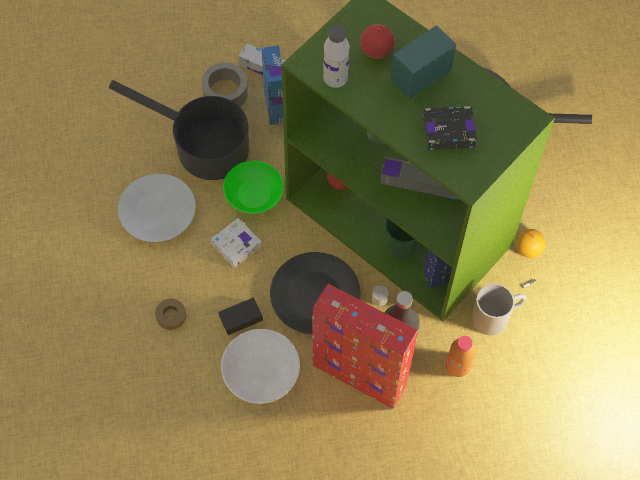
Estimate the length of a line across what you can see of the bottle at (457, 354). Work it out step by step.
Real span ≈ 4.9 cm
Edges: (449, 352), (472, 360)
Apparent span = √((472 − 449)² + (360 − 352)²) = 24 px
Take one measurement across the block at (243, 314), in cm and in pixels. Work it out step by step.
Real span ≈ 8.1 cm
Edges: (223, 323), (258, 308)
Apparent span = √((258 − 223)² + (323 − 308)²) = 38 px
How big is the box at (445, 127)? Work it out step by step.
Real span ≈ 8.9 cm
Edges: (425, 129), (474, 126)
Apparent span = √((474 − 425)² + (129 − 126)²) = 49 px
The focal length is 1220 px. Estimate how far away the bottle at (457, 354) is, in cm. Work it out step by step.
Depth = focal length × real span / apparent span = 1220 × 4.9 / 24 = 249.1 cm
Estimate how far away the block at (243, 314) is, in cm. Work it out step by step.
Depth = focal length × real span / apparent span = 1220 × 8.1 / 38 = 260.1 cm
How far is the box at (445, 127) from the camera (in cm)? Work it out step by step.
Depth = focal length × real span / apparent span = 1220 × 8.9 / 49 = 221.6 cm
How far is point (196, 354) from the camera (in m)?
2.604
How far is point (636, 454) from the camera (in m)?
2.513
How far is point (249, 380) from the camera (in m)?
2.574
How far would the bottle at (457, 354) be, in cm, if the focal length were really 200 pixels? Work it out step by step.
Depth = focal length × real span / apparent span = 200 × 4.9 / 24 = 40.8 cm
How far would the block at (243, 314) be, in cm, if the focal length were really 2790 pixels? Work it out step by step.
Depth = focal length × real span / apparent span = 2790 × 8.1 / 38 = 594.7 cm
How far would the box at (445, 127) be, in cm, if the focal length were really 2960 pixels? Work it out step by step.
Depth = focal length × real span / apparent span = 2960 × 8.9 / 49 = 537.6 cm
